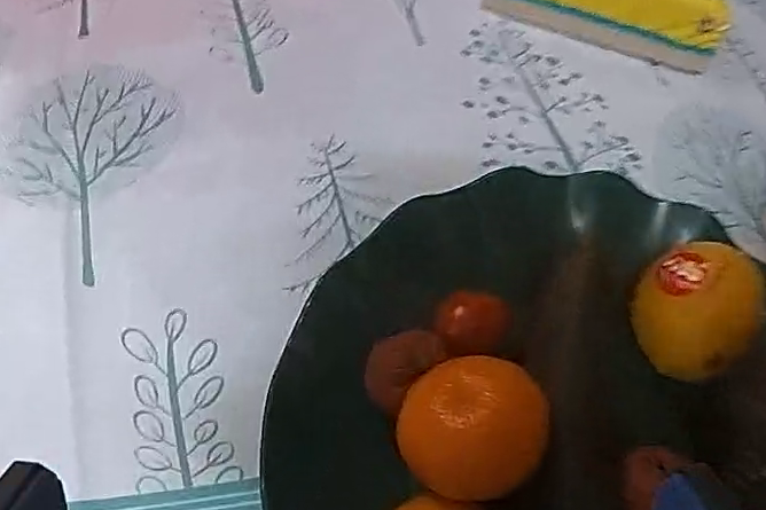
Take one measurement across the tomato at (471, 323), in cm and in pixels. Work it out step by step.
Actual size: about 2.8 cm
Edge pixels: (434, 323), (509, 323)
Size in the image = 509 - 434 = 75 px
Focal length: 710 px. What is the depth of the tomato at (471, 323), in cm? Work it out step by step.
Depth = focal length * actual size / size in the image = 710 * 2.8 / 75 = 26.5 cm
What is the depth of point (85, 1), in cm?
35.7
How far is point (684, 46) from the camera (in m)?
0.348
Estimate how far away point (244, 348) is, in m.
0.263
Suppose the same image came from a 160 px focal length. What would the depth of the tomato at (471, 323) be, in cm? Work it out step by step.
Depth = focal length * actual size / size in the image = 160 * 2.8 / 75 = 6.0 cm
